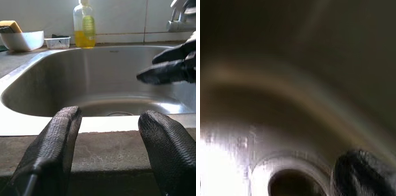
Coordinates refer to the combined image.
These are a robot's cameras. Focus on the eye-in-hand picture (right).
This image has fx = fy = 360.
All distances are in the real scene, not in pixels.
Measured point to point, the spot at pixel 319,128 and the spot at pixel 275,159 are 7 cm apart.
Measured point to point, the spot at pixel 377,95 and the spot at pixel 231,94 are 16 cm apart.
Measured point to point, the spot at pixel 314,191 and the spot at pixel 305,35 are 17 cm apart.
